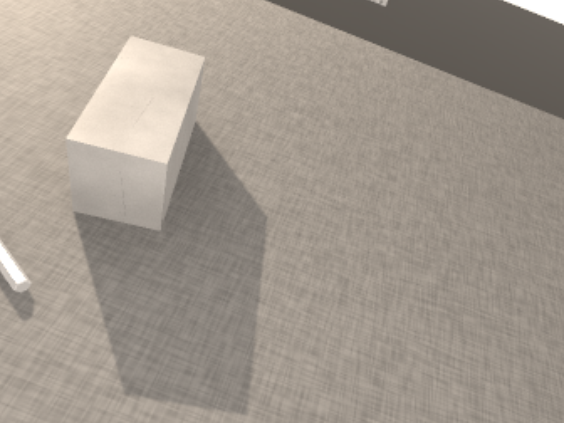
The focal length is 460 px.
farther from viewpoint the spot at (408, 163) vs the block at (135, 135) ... the spot at (408, 163)
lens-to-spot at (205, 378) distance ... 0.170 metres
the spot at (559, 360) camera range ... 0.230 metres
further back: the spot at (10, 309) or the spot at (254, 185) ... the spot at (254, 185)
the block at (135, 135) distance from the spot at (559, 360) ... 0.234 metres
